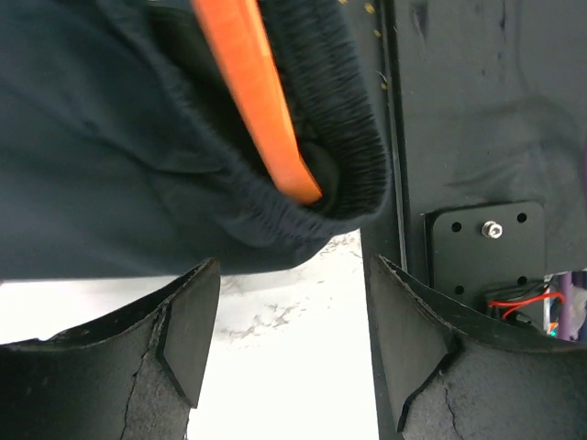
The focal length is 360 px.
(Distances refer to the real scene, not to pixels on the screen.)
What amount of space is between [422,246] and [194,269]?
14.7 cm

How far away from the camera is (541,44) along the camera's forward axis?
0.652ft

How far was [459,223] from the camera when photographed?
0.684 feet

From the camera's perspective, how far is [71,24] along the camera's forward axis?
0.164 metres

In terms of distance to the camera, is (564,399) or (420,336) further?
(420,336)

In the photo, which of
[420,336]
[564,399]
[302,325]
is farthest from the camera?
[302,325]

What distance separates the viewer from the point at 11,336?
0.222 m

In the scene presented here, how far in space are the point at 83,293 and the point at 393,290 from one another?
0.639ft

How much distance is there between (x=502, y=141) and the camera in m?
0.208

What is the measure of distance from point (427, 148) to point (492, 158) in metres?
0.039

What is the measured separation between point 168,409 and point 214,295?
0.052 metres

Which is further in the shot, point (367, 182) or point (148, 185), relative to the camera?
point (148, 185)

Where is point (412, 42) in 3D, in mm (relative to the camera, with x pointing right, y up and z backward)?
(64, 100, -199)

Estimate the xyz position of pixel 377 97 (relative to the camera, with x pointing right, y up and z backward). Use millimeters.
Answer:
(46, 73, -210)

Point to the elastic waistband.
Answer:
(353, 119)

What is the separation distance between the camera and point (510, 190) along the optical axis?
213 millimetres

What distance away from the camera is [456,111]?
205mm

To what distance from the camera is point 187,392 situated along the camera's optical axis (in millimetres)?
105
